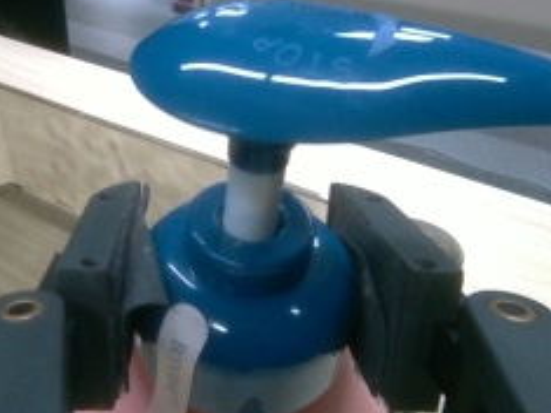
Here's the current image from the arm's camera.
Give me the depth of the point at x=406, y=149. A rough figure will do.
Somewhere near 160 cm.

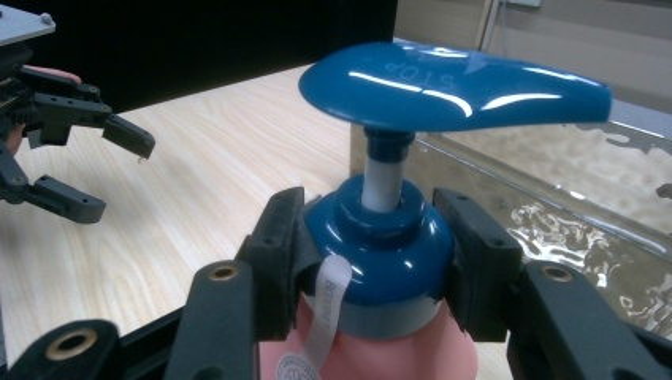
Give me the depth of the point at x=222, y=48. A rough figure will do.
Somewhere near 103 cm.

